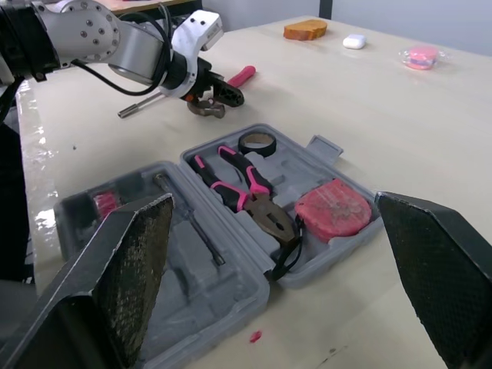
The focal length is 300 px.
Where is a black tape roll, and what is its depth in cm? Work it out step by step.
Position in the image: (250, 138)
Edge pixels: (239, 141), (276, 146)
Span in the image = √((276 - 239)² + (146 - 141)²) = 37 px
Actual span ≈ 4.3 cm
Distance from the camera = focal length × actual span / span in the image = 300 × 4.3 / 37 = 34.9 cm
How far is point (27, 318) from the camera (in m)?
0.051
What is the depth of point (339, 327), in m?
0.198
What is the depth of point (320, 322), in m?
0.202
